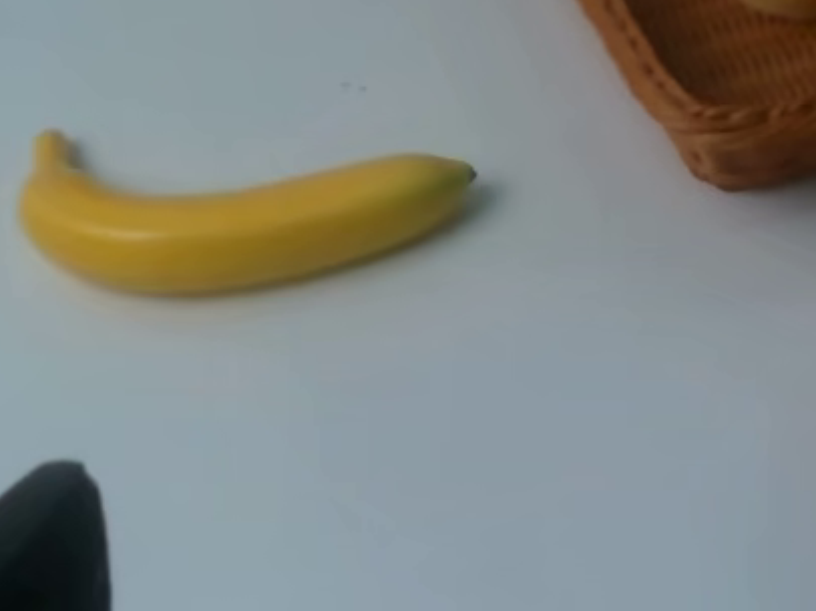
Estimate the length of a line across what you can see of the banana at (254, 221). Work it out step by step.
Actual span: about 16.5 cm
Endpoints: (18, 207), (429, 233)
Span in the image = sqrt((429 - 18)^2 + (233 - 207)^2) = 412 px
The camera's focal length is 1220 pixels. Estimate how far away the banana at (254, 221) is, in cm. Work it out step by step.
Depth = focal length * actual span / span in the image = 1220 * 16.5 / 412 = 48.9 cm
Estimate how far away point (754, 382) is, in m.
0.45
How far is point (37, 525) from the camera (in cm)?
10.7
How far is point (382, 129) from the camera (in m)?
0.54
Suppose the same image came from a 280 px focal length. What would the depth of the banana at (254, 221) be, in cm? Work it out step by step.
Depth = focal length * actual span / span in the image = 280 * 16.5 / 412 = 11.2 cm
